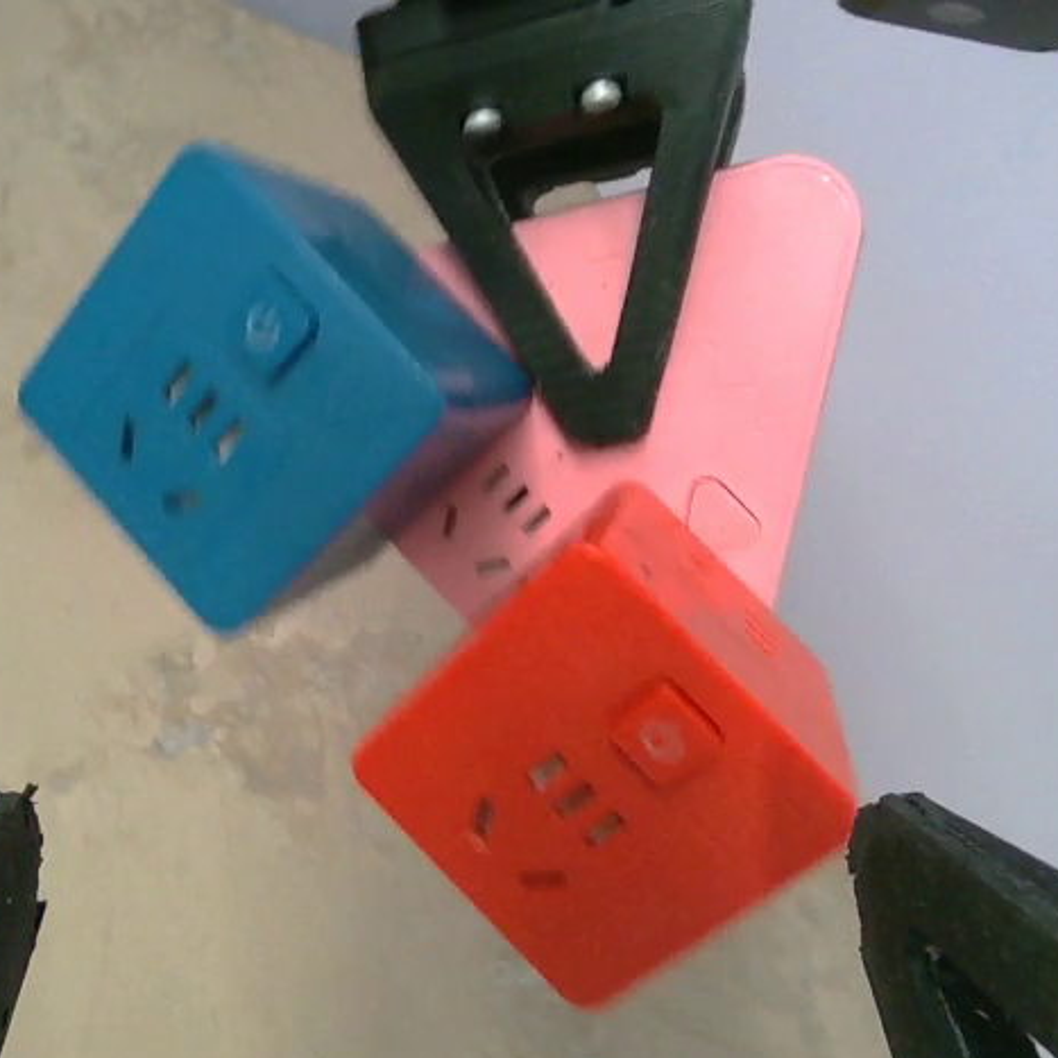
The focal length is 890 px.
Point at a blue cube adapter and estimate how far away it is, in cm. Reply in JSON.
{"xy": [263, 384], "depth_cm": 13.7}
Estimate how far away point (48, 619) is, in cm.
35.0
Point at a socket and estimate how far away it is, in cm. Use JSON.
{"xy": [721, 454], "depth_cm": 17.4}
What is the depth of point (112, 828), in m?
0.326
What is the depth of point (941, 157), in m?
0.544
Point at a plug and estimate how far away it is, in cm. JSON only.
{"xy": [621, 764], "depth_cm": 13.2}
